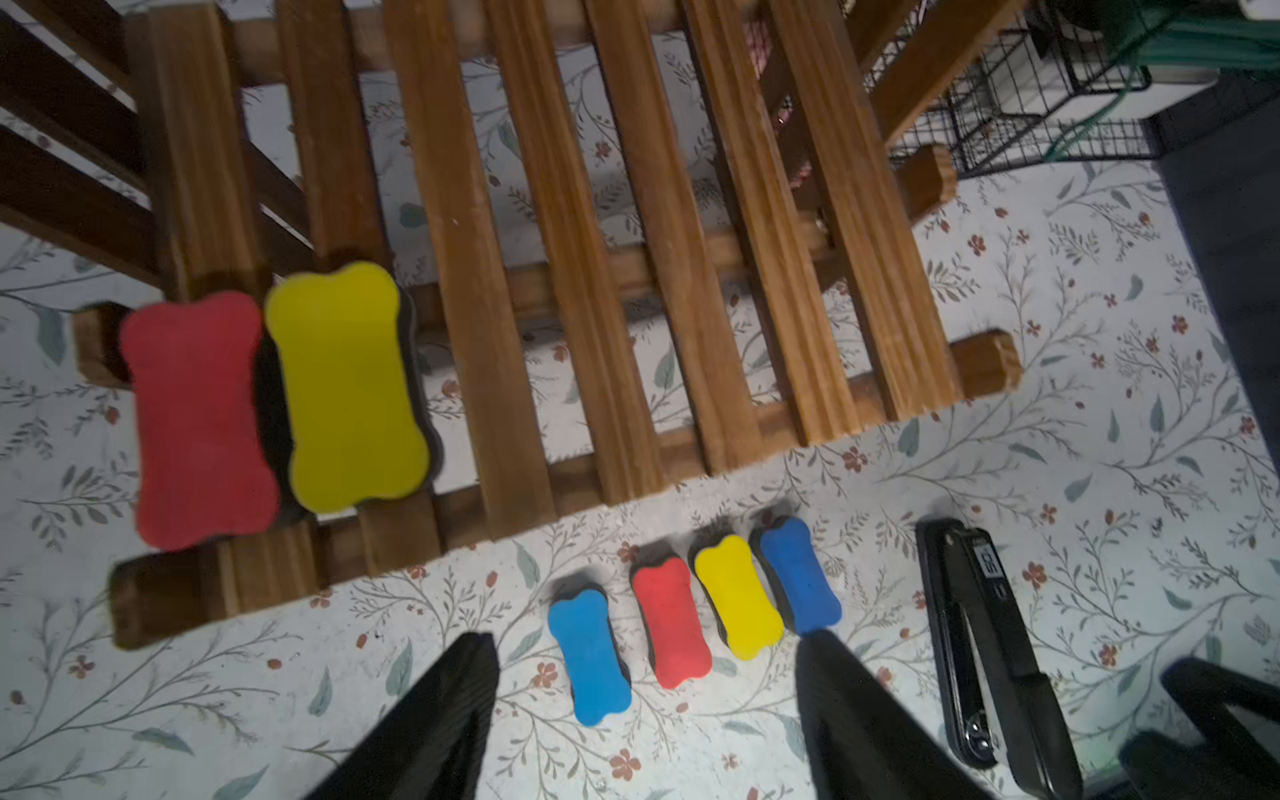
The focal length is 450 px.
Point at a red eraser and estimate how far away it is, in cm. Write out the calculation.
Position in the image: (211, 490)
Endpoints: (187, 304), (211, 536)
Size in the image = sqrt((211 - 187)**2 + (536 - 304)**2) = 233 px
Physical size ~ 6.5 cm
Depth = focal length * physical size / size in the image = 450 * 6.5 / 233 = 12.6 cm
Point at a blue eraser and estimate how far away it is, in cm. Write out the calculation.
Position in the image: (580, 615)
Endpoints: (565, 664), (616, 649)
Size in the image = sqrt((616 - 565)**2 + (664 - 649)**2) = 53 px
Physical size ~ 3.1 cm
Depth = focal length * physical size / size in the image = 450 * 3.1 / 53 = 26.3 cm
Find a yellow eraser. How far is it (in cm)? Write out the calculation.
Position in the image: (362, 454)
Endpoints: (324, 275), (365, 498)
Size in the image = sqrt((365 - 324)**2 + (498 - 275)**2) = 227 px
Physical size ~ 6.6 cm
Depth = focal length * physical size / size in the image = 450 * 6.6 / 227 = 13.1 cm
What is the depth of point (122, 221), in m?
0.142
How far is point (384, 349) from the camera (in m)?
0.140
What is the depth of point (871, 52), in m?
0.191
